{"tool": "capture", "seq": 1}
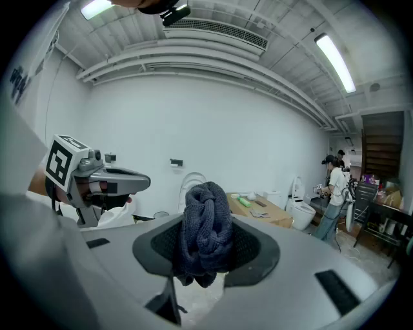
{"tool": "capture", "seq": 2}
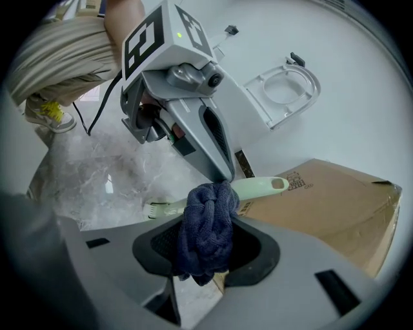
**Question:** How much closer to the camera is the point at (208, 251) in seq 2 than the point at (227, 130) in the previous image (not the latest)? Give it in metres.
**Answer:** 1.35 m

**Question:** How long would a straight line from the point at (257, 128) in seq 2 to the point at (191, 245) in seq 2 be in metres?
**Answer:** ~0.55 m

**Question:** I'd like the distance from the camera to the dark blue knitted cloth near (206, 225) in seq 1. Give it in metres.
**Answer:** ~0.07 m

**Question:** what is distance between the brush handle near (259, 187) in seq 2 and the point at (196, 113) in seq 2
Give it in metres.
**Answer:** ~0.11 m

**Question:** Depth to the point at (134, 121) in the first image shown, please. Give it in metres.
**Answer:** ~1.19 m

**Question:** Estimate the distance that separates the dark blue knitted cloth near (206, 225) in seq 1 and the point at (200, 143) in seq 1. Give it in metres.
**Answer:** ~1.35 m

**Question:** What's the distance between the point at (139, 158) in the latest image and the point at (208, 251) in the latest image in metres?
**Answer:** ~0.45 m

